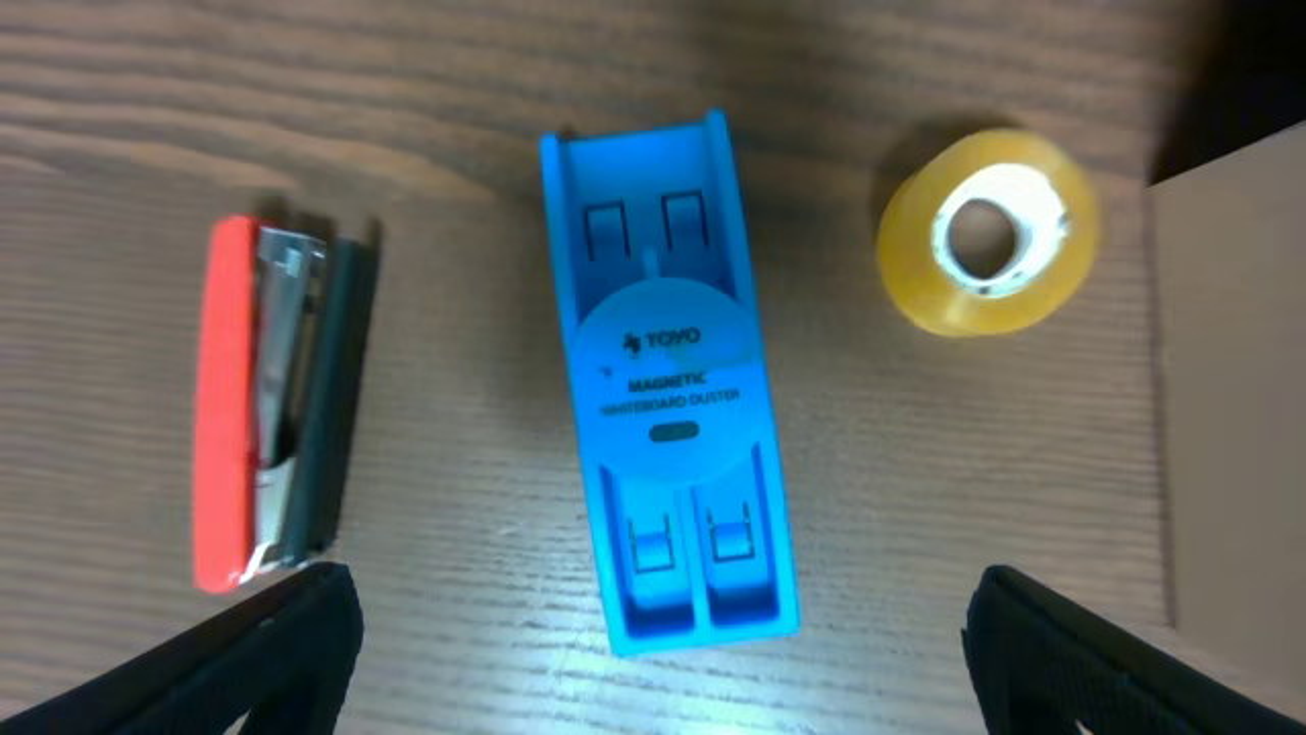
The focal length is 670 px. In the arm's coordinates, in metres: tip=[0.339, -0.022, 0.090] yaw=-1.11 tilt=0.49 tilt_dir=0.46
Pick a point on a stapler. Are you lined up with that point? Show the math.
Stapler: pixel (292, 278)
Where the gripper would land: (653, 500)
Gap right in the picture ≈ -0.100 m
Gap up in the picture ≈ 0.061 m
Picture right, in the arm's axes = (cos(yaw), sin(yaw)) = (cos(-1.11), sin(-1.11)) = (0.445, -0.896)
Picture up, in the arm's axes = (-sin(yaw), cos(yaw)) = (0.896, 0.445)
Move = gap right × picture right + gap up × picture up = -0.100 × (0.445, -0.896) + 0.061 × (0.896, 0.445) = (0.010, 0.117) m
Target = tip + move = (0.339, -0.022) + (0.010, 0.117) = (0.349, 0.095) m
Distance to move = √(0.010² + 0.117²) = 0.117 m
Lined up (within 0.02 m)? 0.117 ≥ 0.02, so no
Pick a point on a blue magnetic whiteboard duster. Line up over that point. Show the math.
Blue magnetic whiteboard duster: pixel (641, 186)
Where the gripper would land: (653, 500)
Gap right in the picture ≈ -0.003 m
Gap up in the picture ≈ 0.088 m
Picture right, in the arm's axes = (cos(yaw), sin(yaw)) = (cos(-1.11), sin(-1.11)) = (0.445, -0.896)
Picture up, in the arm's axes = (-sin(yaw), cos(yaw)) = (0.896, 0.445)
Move = gap right × picture right + gap up × picture up = -0.003 × (0.445, -0.896) + 0.088 × (0.896, 0.445) = (0.078, 0.042) m
Target = tip + move = (0.339, -0.022) + (0.078, 0.042) = (0.417, 0.020) m
Distance to move = √(0.078² + 0.042²) = 0.089 m
Lined up already (within 0.02 m)? 0.089 ≥ 0.02, so no
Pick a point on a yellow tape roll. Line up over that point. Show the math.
Yellow tape roll: pixel (1005, 170)
Where the gripper would land: (653, 500)
Gap right in the picture ≈ 0.095 m
Gap up in the picture ≈ 0.091 m
Picture right, in the arm's axes = (cos(yaw), sin(yaw)) = (cos(-1.11), sin(-1.11)) = (0.445, -0.896)
Picture up, in the arm's axes = (-sin(yaw), cos(yaw)) = (0.896, 0.445)
Move = gap right × picture right + gap up × picture up = 0.095 × (0.445, -0.896) + 0.091 × (0.896, 0.445) = (0.124, -0.045) m
Target = tip + move = (0.339, -0.022) + (0.124, -0.045) = (0.463, -0.067) m
Distance to move = √(0.124² + (-0.045)²) = 0.132 m
Lined up already (within 0.02 m)? 0.132 ≥ 0.02, so no
